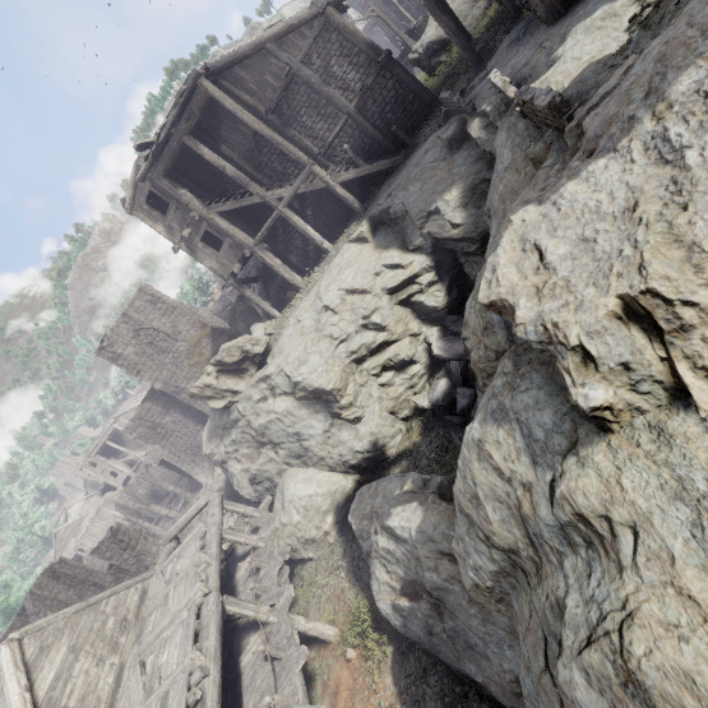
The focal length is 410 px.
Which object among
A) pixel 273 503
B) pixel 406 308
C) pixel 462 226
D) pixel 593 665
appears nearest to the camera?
pixel 593 665

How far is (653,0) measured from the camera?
6389 millimetres

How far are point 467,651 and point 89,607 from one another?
11196 millimetres

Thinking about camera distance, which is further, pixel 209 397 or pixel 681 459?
pixel 209 397

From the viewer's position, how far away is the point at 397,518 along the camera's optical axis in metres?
9.61

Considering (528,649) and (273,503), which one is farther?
(273,503)

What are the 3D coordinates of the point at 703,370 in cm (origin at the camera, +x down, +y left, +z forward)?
(10, -215, 249)

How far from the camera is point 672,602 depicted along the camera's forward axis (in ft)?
7.16

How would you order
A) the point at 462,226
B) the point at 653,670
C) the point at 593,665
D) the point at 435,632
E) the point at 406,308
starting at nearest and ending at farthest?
the point at 653,670
the point at 593,665
the point at 435,632
the point at 462,226
the point at 406,308

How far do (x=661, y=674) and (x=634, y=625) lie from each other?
233mm

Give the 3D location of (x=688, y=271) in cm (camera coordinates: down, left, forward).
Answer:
(-53, -210, 250)

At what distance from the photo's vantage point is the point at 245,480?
20.0 meters

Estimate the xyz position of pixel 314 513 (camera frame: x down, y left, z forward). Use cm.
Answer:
(617, 154, 1632)

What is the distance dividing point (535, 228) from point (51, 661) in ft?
48.1

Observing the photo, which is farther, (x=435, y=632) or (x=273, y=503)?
(x=273, y=503)

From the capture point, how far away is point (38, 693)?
10.0 m

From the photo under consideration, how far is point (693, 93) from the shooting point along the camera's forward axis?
2.99 metres

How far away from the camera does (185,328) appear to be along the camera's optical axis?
30636 millimetres

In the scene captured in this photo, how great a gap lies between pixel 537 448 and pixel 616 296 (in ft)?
4.66

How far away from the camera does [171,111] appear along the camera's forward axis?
53.2ft

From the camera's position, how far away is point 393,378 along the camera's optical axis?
51.6ft

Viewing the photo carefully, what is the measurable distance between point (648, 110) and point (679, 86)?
25cm

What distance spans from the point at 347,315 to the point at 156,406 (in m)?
23.3
